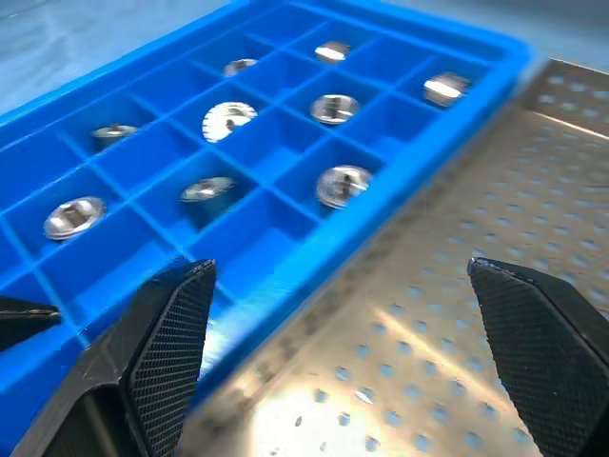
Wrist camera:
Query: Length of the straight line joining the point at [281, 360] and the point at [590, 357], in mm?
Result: 147 millimetres.
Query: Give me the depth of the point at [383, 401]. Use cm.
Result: 18.6 centimetres.
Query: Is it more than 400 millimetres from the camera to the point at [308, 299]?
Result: No.
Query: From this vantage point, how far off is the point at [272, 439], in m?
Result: 0.178 metres.
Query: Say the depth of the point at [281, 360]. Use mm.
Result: 188 millimetres.
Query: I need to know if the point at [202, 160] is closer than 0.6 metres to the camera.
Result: Yes.
